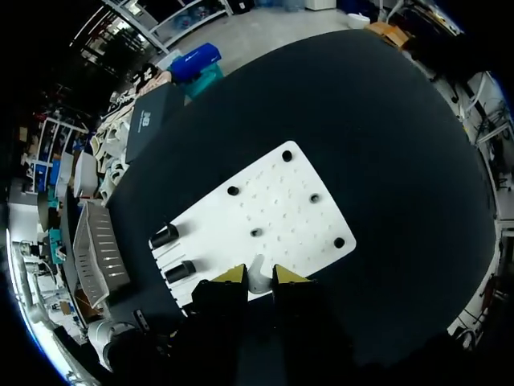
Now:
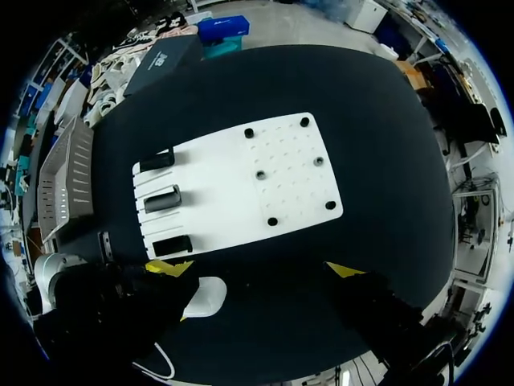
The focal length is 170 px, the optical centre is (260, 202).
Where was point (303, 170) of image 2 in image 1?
[300, 213]
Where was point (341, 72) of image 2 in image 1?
[314, 71]
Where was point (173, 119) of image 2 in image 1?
[166, 190]
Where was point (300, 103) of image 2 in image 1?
[280, 129]
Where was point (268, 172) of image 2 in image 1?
[263, 227]
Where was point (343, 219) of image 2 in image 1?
[357, 251]
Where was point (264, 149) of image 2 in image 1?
[253, 204]
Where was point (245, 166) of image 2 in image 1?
[239, 226]
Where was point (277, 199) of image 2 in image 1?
[280, 252]
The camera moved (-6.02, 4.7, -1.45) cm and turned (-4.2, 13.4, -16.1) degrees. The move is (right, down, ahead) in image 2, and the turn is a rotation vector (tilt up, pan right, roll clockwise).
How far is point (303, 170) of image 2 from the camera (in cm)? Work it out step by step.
In image 1: (300, 213)
Lens distortion: small
With the camera's turn undone = (300, 213) rotated by (4.2, -13.4, 16.1) degrees = (257, 205)
Shift in x = 257 - 303 = -46 px
Pixels from centre = 257 - 260 = -3 px
Depth = (focal length * move right - pixels from centre * move ahead) / shift = (170 * (-6.02) - (-3) * (-1.45)) / (-46) = (-1023.4 - 4.35) / (-46) = -1027.75 / (-46) = 22.3 cm
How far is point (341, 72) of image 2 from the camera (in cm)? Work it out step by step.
In image 1: (314, 71)
Lens distortion: too large to triangulate
Estimated depth ~ 23.4 cm
